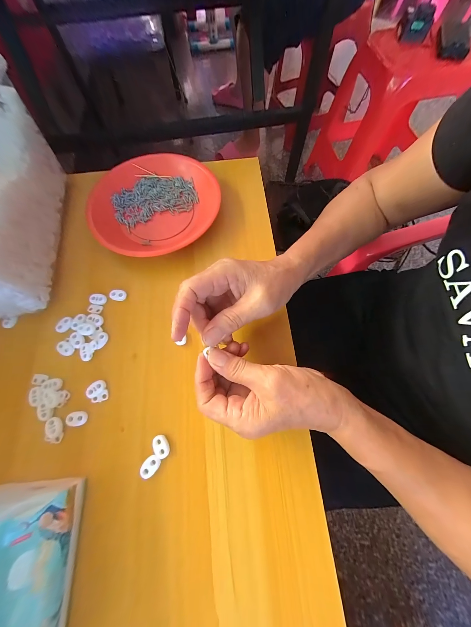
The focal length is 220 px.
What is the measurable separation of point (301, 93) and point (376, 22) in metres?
1.135

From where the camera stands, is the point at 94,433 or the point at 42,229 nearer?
the point at 94,433

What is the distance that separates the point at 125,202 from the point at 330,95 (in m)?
1.448

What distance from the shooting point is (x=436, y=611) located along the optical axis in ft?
1.852

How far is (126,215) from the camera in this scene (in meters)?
0.346

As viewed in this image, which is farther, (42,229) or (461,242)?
(42,229)

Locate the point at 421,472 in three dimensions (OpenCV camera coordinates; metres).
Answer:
(0.158, 0.135, 0.186)

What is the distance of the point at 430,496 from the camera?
7.26 inches

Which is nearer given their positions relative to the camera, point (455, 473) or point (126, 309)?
point (455, 473)

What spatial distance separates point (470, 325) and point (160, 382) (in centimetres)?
31.9

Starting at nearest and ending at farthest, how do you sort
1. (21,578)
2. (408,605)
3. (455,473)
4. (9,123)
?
(21,578), (455,473), (9,123), (408,605)

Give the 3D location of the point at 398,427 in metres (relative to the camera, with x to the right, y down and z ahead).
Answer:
(0.163, 0.114, 0.218)

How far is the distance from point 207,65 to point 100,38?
43.35 inches

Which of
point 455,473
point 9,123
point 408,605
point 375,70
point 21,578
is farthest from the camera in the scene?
point 375,70

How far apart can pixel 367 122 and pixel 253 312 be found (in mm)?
935

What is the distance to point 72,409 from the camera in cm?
25.2

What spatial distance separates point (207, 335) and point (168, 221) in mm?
231

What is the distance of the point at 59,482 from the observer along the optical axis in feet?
0.713

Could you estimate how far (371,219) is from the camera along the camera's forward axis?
0.296 metres

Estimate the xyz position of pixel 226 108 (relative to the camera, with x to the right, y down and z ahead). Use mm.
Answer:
(-52, -1245, 1324)

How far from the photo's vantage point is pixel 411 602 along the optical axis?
57.5 centimetres

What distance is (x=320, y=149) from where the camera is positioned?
1008mm

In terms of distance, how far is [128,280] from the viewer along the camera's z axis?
11.75 inches
